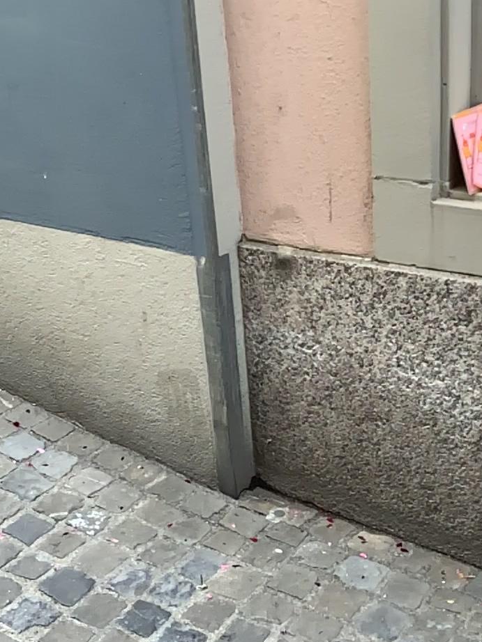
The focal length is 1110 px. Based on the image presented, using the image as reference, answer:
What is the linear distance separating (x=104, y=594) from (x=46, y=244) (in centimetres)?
87

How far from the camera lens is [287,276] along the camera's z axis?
2.43 m

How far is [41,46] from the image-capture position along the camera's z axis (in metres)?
2.49

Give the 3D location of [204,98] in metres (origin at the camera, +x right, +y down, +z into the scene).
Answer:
(-0.07, -0.45, 2.29)

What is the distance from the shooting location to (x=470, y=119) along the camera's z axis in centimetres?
210

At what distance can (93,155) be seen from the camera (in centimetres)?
252

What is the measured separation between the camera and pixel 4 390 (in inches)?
119

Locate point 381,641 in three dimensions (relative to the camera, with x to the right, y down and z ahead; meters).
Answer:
(0.28, 0.64, 2.17)

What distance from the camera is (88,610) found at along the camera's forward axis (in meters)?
2.27

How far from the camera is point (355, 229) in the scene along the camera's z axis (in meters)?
2.30

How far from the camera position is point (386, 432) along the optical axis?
2404 millimetres

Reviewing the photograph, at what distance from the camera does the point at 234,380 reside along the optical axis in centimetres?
257

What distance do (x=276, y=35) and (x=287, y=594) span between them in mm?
1146

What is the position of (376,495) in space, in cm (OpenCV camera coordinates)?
(30, 39, 247)
